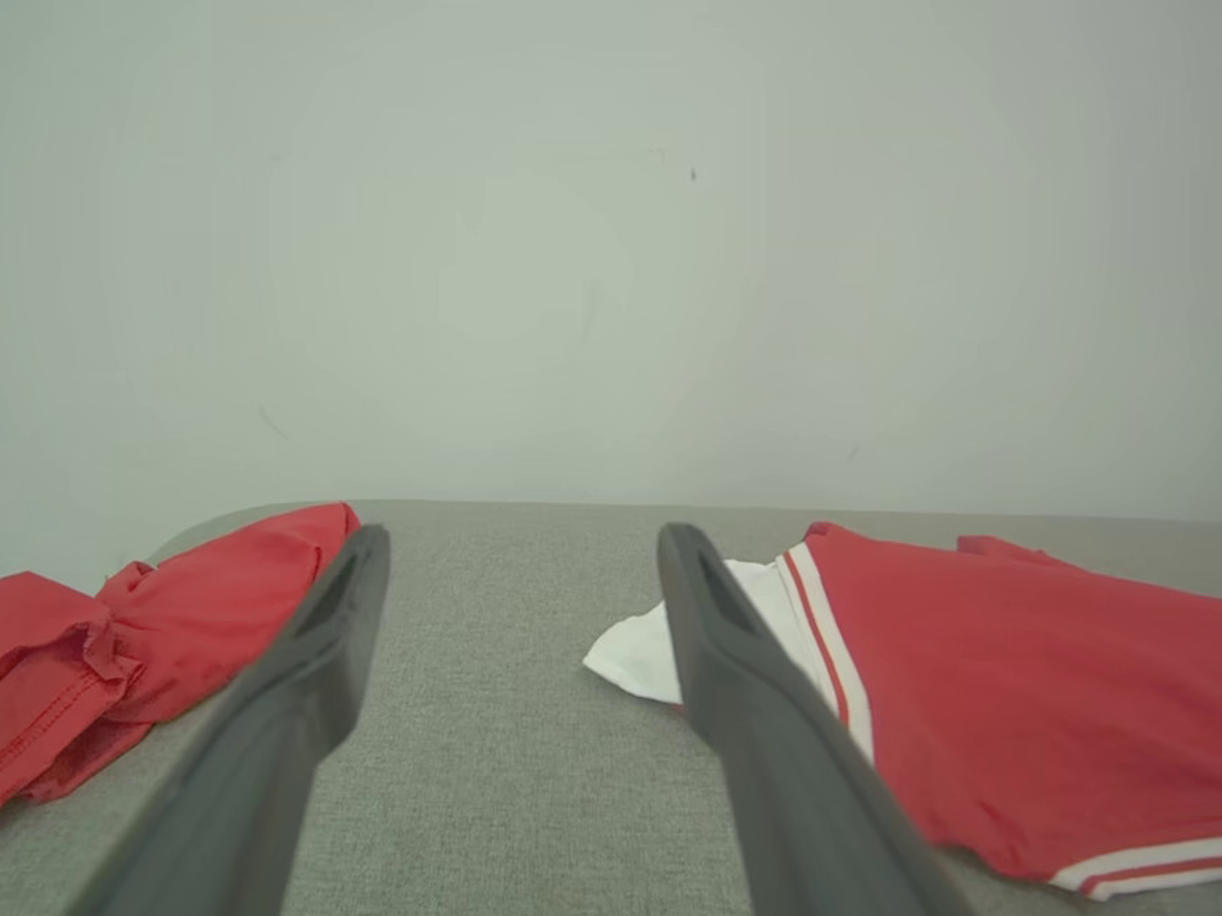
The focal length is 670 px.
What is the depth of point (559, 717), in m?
0.300
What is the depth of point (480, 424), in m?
0.661
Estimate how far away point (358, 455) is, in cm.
67.8
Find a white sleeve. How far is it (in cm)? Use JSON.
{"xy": [633, 649], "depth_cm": 32.3}
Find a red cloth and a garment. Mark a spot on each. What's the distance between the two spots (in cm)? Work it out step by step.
Red cloth: pixel (24, 674), depth ≈ 26.5 cm
Garment: pixel (1127, 732), depth ≈ 25.9 cm
Offset across the image ≈ 44.6 cm
Depth offset = 26.5 - 25.9 = 0.6 cm
Straight-line distance = sqrt(offset across the image^2 + depth offset^2) = sqrt(44.6^2 + 0.6^2) = 44.6 cm
